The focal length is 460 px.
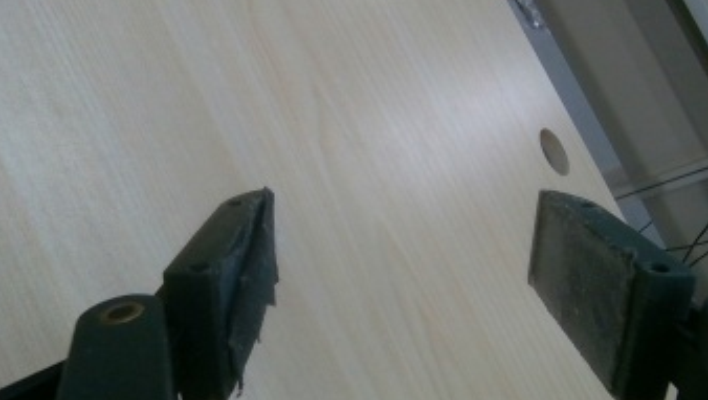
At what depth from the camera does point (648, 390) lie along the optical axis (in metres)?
0.072

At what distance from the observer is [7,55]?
16.3 centimetres

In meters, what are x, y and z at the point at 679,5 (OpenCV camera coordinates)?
(0.617, -0.369, 0.837)

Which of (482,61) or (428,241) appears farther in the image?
(482,61)

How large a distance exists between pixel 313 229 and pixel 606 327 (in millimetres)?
162

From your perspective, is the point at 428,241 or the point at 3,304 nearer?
the point at 3,304

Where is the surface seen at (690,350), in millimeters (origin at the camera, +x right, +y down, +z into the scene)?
(48, 22, 65)

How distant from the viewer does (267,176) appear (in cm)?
21.7

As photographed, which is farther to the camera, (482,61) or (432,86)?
(482,61)

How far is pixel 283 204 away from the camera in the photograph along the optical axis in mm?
218

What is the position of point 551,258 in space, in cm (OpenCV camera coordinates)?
(4.1, 1.2, 9.4)

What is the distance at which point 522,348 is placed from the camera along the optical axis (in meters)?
0.303

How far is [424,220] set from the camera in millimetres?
282

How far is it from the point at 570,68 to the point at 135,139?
102.2cm

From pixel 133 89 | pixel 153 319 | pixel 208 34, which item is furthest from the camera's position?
pixel 208 34

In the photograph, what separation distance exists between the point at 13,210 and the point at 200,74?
0.317ft

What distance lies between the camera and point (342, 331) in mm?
215

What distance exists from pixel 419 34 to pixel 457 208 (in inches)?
5.69

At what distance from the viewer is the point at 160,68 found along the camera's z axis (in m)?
0.200

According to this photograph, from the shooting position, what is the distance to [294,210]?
8.69 inches

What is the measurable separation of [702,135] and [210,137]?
1.004 metres

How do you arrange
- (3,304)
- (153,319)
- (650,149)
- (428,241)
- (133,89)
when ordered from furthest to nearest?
(650,149) > (428,241) > (133,89) > (3,304) > (153,319)

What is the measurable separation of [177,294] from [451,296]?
0.742ft
